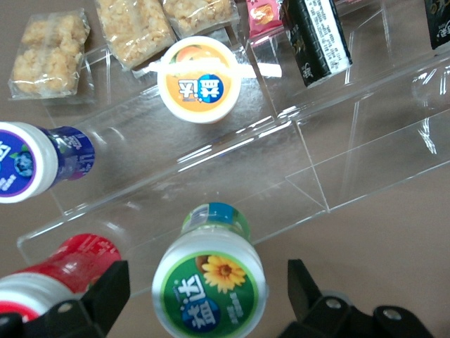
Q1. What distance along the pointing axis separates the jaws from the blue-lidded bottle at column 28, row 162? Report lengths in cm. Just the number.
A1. 3.0

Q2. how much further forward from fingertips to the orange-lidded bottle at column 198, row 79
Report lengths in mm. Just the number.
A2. 32

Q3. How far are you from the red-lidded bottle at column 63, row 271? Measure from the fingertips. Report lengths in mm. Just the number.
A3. 82

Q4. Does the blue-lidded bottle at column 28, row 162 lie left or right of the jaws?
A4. left

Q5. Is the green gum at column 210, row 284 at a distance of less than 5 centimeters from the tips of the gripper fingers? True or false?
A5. True

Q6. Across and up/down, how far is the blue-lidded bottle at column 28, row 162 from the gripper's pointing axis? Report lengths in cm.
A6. left: 12.3 / up: 5.5

